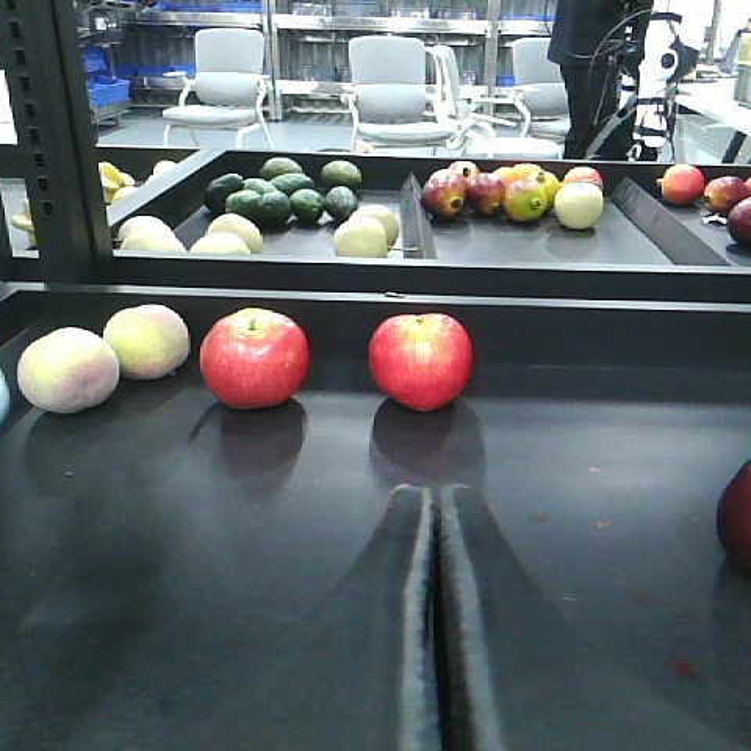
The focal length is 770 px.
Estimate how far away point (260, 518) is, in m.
0.581
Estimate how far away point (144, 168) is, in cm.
157.9
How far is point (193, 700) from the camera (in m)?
0.428
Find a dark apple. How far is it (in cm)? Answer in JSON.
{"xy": [255, 351], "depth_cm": 69.4}
